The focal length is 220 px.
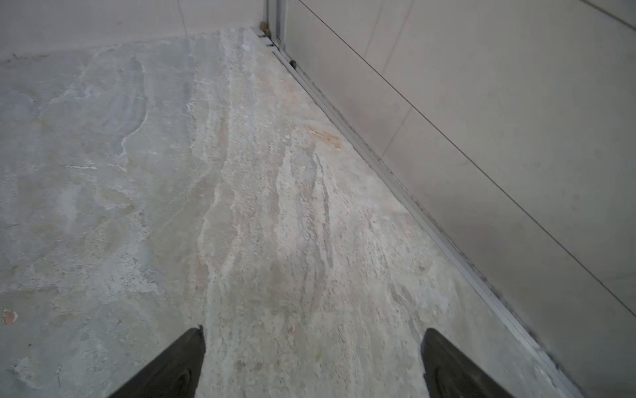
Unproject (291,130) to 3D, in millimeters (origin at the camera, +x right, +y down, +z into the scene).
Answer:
(-20, -101, 286)

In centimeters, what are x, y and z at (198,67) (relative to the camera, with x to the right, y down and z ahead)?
(-15.4, -19.6, 31.6)

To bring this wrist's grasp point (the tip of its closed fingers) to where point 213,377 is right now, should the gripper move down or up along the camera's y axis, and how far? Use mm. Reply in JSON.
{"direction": "down", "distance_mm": 59}

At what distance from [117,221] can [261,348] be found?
16.6 cm

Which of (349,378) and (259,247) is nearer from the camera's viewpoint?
(349,378)

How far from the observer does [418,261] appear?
0.228 m

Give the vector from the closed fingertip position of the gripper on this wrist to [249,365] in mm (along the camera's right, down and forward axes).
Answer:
(-41, 55, 73)

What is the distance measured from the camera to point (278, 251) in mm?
211

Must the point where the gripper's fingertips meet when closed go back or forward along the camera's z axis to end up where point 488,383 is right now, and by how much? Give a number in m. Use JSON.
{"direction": "back", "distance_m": 0.032}

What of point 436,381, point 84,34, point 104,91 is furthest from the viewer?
point 84,34

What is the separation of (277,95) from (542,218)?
0.326m

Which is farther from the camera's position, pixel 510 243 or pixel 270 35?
pixel 270 35

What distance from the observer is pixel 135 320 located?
0.554 feet

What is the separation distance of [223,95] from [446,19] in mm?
261

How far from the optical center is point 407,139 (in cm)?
29.7

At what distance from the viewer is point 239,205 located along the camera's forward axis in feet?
0.743

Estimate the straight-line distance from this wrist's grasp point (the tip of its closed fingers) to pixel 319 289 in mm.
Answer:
107

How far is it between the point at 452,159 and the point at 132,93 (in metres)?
0.394

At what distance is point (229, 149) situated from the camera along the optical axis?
10.14 inches

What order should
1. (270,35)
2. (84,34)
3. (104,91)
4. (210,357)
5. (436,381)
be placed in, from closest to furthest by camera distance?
(436,381) < (210,357) < (104,91) < (84,34) < (270,35)

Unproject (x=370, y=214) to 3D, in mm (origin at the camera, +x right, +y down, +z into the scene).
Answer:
(70, 0, 246)

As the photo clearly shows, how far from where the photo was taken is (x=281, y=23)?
0.410 m

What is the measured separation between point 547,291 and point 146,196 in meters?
0.414

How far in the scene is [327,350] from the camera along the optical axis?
17.9 cm

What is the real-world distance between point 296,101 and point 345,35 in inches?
4.46

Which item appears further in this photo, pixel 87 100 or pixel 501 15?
pixel 87 100

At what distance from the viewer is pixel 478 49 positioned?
0.668 ft
